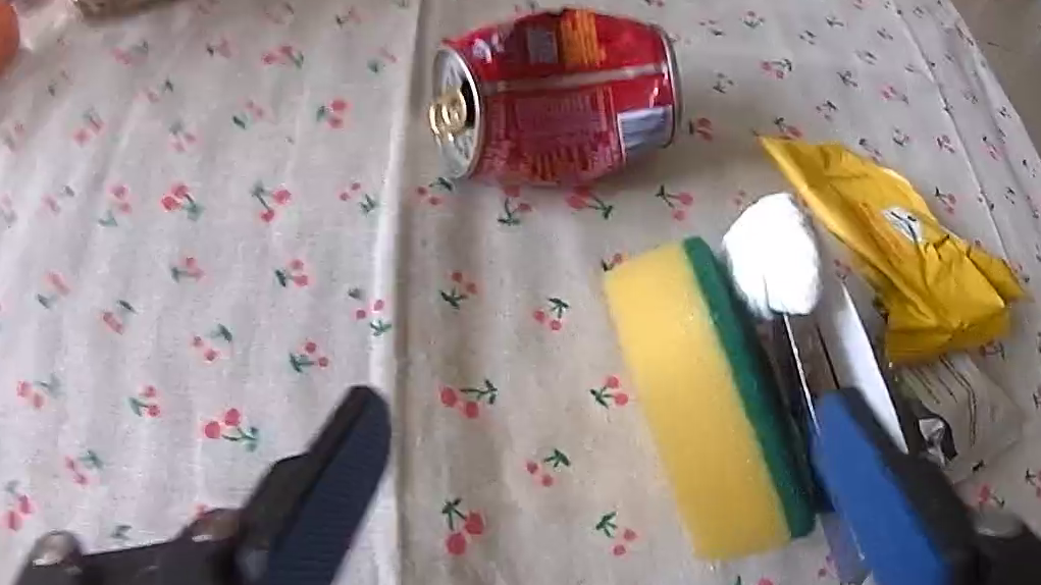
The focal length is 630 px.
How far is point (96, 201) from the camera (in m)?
0.179
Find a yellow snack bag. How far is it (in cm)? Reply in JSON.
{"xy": [903, 231], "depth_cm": 23.9}
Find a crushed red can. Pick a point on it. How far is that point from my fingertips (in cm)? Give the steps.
Where the fingertips would meet: pixel (601, 395), depth ~ 13.1 cm
Crushed red can: pixel (562, 99), depth ~ 22.0 cm
Ahead = object depth - fingertip depth = 22.0 - 13.1 = 8.9 cm
Right of the fingertips ~ -1.4 cm
Down from the fingertips ~ -8.2 cm
Straight-line distance = sqrt(ahead**2 + right**2 + down**2) = sqrt(8.9**2 + (-1.4)**2 + (-8.2)**2) = 12.2 cm
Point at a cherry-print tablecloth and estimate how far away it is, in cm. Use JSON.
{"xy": [219, 223], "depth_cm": 19.0}
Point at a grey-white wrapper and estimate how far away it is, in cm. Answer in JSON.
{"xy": [965, 411], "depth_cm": 19.9}
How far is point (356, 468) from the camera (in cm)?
8.6
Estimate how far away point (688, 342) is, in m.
0.159
